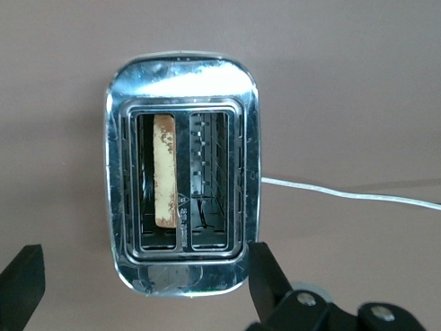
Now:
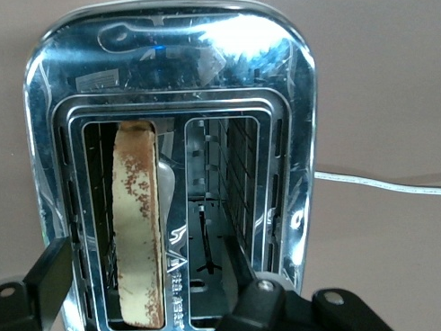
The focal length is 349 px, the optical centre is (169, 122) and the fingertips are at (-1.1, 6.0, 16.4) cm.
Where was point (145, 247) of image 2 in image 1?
[170, 169]
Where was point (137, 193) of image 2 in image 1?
[166, 142]
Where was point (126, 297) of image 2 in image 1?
[159, 198]
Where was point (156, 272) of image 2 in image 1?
[175, 184]
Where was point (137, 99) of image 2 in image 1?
[165, 102]
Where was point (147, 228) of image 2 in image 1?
[171, 159]
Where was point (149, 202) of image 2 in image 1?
[172, 146]
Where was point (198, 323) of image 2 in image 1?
[197, 247]
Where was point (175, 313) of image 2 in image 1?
[182, 235]
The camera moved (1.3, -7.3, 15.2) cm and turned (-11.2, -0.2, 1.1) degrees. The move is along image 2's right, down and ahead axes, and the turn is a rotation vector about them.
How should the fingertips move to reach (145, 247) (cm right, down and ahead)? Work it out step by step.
Match in image 1: (170, 169)
Lens distortion: small
Corrected for the turn = (170, 169) rotated by (11.2, 0.2, -1.1) degrees = (171, 100)
Shift in y = 100 - 247 = -147 px
Pixels from centre = 100 - 122 = -22 px
Depth = (focal length * move down - pixels from centre * move ahead) / shift = (349 * (-7.3) - (-22) * 15.2) / (-147) = (-2547.7 - (-334.4)) / (-147) = -2213.3 / (-147) = 15.1 cm
Right of the camera = (x - centre x) * depth / focal length = (145 - 169) * 15.1 / 349 = -1.0 cm
Down from the camera = (y - centre y) * depth / focal length = (247 - 122) * 15.1 / 349 = 5.4 cm
Offset = (right, down, depth) - fingertips = (-1.0, 5.4, 15.1) - (-1.1, 6.0, 16.4) = (0.1, -0.6, -1.3) cm
Between the fingers? yes
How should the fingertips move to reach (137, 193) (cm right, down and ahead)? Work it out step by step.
Match in image 1: (166, 142)
Lens distortion: small
Corrected for the turn = (166, 142) rotated by (11.2, 0.2, -1.1) degrees = (167, 73)
Shift in y = 73 - 193 = -120 px
Pixels from centre = 73 - 122 = -49 px
Depth = (focal length * move down - pixels from centre * move ahead) / shift = (349 * (-7.3) - (-49) * 15.2) / (-120) = (-2547.7 - (-744.8)) / (-120) = -1802.9 / (-120) = 15.0 cm
Right of the camera = (x - centre x) * depth / focal length = (137 - 169) * 15.0 / 349 = -1.4 cm
Down from the camera = (y - centre y) * depth / focal length = (193 - 122) * 15.0 / 349 = 3.1 cm
Offset = (right, down, depth) - fingertips = (-1.4, 3.1, 15.0) - (-1.1, 6.0, 16.4) = (-0.3, -2.9, -1.4) cm
Between the fingers? no
